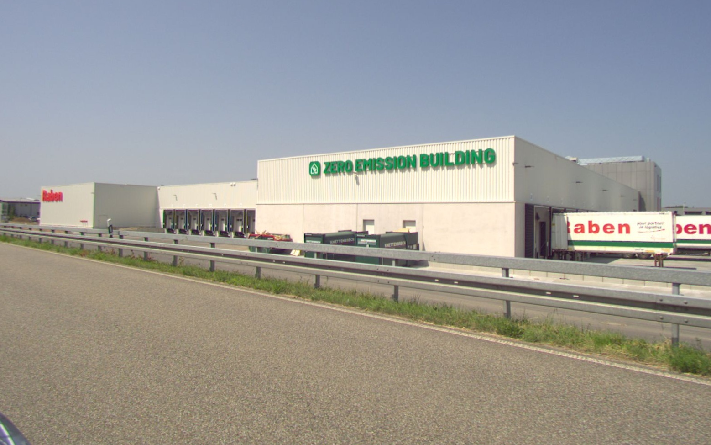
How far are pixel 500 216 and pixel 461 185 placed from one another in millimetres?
3412

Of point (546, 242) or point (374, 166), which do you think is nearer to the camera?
point (546, 242)

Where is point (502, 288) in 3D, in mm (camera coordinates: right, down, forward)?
(7506, 3263, 23270)

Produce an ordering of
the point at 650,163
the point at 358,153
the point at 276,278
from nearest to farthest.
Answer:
the point at 276,278 < the point at 358,153 < the point at 650,163

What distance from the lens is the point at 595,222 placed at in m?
31.0

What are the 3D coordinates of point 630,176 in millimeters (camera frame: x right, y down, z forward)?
(47365, -7709, 77170)

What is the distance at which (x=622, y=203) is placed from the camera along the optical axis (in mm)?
62019

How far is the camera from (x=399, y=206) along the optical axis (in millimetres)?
33525

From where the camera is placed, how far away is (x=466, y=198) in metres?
30.3

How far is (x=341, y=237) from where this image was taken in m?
31.8

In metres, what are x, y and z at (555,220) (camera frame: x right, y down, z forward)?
(14.38, -0.14, 32.55)

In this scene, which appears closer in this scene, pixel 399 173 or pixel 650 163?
pixel 399 173

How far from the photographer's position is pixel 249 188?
69756mm

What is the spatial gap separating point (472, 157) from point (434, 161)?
296 cm

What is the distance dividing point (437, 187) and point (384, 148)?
5.42 m

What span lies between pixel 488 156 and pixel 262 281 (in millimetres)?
16093

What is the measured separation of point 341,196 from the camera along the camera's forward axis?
3718 centimetres

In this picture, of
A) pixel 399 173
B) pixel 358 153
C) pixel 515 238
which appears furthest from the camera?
pixel 358 153

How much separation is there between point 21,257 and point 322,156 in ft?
82.4

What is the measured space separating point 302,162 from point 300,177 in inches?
51.0

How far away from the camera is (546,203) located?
33876mm

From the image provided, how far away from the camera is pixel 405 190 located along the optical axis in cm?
3330

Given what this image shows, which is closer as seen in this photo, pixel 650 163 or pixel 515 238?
pixel 515 238
